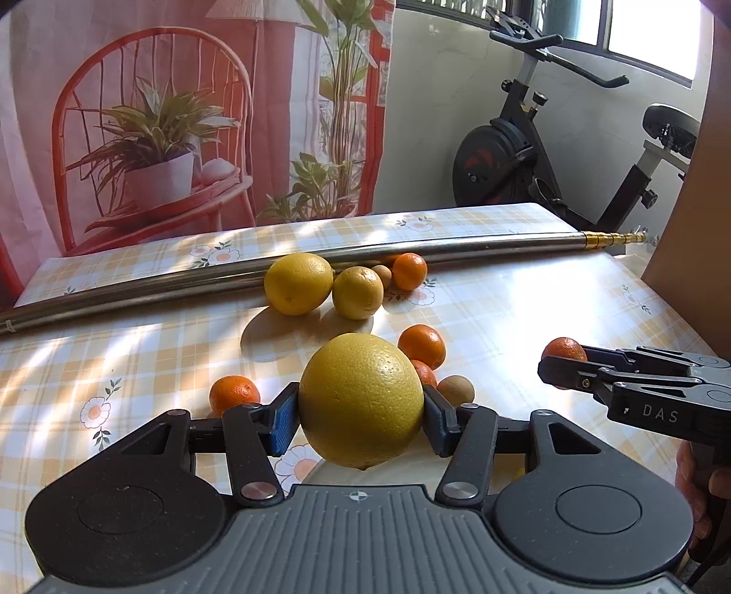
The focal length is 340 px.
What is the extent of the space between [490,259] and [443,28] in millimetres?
1277

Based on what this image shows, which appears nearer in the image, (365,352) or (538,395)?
(365,352)

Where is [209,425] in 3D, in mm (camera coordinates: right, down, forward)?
(-43, 34, 89)

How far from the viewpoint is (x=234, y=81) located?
1.656 ft

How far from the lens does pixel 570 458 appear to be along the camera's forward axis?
61 mm

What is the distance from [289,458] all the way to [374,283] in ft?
0.515

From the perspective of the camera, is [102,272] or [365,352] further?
[102,272]

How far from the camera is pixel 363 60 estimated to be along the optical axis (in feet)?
2.373

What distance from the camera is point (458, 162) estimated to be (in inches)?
52.30

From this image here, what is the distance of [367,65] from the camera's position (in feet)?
2.441

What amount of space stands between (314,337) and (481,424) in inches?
8.22

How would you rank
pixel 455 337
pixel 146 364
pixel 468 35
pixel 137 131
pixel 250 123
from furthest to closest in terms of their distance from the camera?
pixel 468 35, pixel 250 123, pixel 137 131, pixel 455 337, pixel 146 364

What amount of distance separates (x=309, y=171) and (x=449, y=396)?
28.78 inches

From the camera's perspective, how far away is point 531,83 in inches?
40.66

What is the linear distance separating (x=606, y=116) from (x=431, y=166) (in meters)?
0.808

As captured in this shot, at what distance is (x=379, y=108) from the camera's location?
87.2 cm

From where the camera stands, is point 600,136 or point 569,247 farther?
point 600,136

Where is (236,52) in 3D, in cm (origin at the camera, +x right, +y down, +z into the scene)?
(-22.5, -47.4, 46.8)

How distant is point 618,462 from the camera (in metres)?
0.056

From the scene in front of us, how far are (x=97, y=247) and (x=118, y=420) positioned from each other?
415 millimetres

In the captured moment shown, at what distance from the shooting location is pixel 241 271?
1.015 ft

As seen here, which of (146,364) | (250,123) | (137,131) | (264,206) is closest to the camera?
(146,364)

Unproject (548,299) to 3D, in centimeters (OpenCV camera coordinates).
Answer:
(21.8, -1.2, 34.9)
